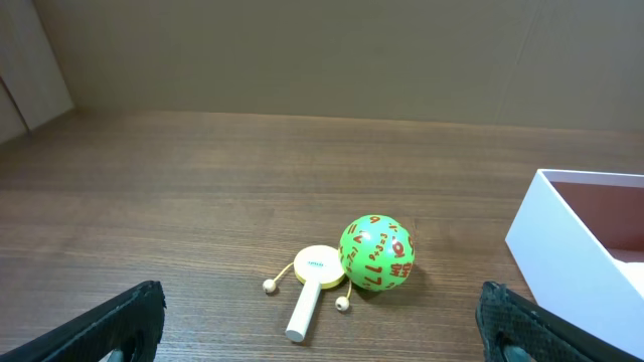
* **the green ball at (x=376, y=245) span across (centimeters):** 6.3
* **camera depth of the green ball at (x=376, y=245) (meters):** 0.262
